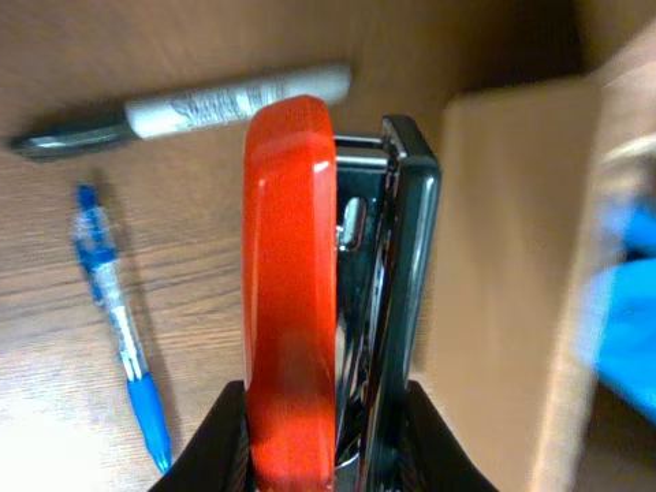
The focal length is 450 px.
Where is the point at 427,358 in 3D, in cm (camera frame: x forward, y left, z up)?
(21.4, -4.8, -5.4)

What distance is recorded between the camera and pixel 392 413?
0.264 ft

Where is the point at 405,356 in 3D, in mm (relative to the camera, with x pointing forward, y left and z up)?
(78, -14, -19)

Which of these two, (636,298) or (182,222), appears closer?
(636,298)

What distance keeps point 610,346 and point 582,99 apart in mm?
94

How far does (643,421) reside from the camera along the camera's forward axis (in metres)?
0.248

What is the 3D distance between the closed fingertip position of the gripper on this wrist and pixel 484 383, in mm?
80

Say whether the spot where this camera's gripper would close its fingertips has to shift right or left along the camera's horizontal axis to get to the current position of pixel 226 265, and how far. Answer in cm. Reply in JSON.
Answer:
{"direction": "left", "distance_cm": 4.6}

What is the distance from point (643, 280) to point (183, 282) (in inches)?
7.06

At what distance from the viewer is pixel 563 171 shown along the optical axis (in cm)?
11.4

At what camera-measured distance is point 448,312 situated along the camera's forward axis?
187mm

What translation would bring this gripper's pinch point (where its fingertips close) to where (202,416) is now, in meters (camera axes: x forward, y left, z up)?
(0.127, 0.062, -0.051)

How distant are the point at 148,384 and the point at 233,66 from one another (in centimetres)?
14.7

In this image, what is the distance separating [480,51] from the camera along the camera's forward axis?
0.189m

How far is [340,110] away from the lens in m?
0.190

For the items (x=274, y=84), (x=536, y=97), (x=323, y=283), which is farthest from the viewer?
(x=274, y=84)

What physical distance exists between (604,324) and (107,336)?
0.680ft

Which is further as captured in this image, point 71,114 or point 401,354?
point 71,114

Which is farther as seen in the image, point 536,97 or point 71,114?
point 71,114

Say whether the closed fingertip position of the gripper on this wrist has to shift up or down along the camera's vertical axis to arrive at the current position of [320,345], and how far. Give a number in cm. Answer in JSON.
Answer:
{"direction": "up", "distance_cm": 1.8}

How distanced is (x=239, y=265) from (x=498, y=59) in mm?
146

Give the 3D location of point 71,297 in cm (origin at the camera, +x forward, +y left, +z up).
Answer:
(20.0, 11.6, -2.3)

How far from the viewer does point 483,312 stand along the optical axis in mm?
155

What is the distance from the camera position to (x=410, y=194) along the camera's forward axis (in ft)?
0.230

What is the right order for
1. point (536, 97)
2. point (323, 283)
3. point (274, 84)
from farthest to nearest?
point (274, 84)
point (536, 97)
point (323, 283)

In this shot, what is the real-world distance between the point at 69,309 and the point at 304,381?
172mm

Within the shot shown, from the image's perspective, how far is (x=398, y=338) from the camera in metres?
0.077
